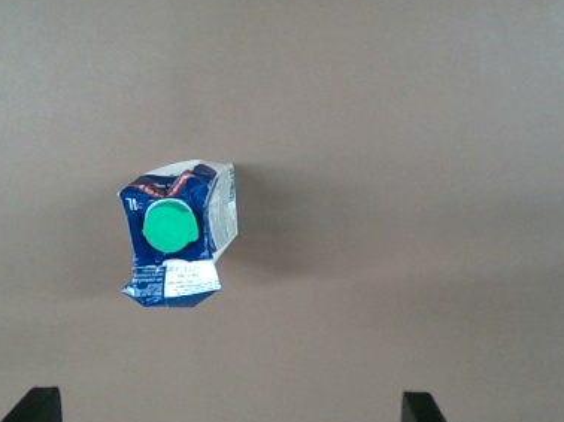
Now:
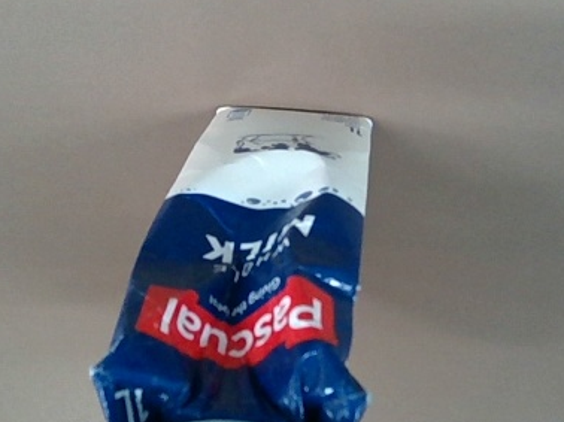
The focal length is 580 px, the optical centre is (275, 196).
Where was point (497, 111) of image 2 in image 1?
[325, 148]
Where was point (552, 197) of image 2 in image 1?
[364, 188]
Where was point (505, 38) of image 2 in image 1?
[319, 113]
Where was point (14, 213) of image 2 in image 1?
[76, 247]
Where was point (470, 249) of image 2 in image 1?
[331, 225]
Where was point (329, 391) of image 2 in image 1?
moved
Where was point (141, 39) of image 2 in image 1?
[144, 138]
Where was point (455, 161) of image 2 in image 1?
[311, 177]
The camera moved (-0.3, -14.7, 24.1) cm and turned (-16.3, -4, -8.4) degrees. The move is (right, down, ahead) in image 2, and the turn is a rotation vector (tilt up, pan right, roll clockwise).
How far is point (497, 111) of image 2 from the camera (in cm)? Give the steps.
Match in image 1: (325, 148)
Lens distortion: small
Without the rotation = (325, 148) rotated by (16.3, 4, 8.4) degrees = (391, -16)
Parallax in y = -16 - 111 = -127 px
Pixels from centre = -16 - 196 = -212 px
Depth = (focal length * move down - pixels from centre * move ahead) / parallax = (580 * (-14.7) - (-212) * 24.1) / (-127) = (-8526 - (-5109.2)) / (-127) = -3416.8 / (-127) = 26.9 cm
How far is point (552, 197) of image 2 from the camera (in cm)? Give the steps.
Match in image 1: (364, 188)
Lens distortion: small
Without the rotation = (364, 188) rotated by (16.3, 4, 8.4) degrees = (424, 34)
Parallax in y = 34 - 197 = -163 px
Pixels from centre = 34 - 196 = -162 px
Depth = (focal length * move down - pixels from centre * move ahead) / parallax = (580 * (-14.7) - (-162) * 24.1) / (-163) = (-8526 - (-3904.2)) / (-163) = -4621.8 / (-163) = 28.4 cm
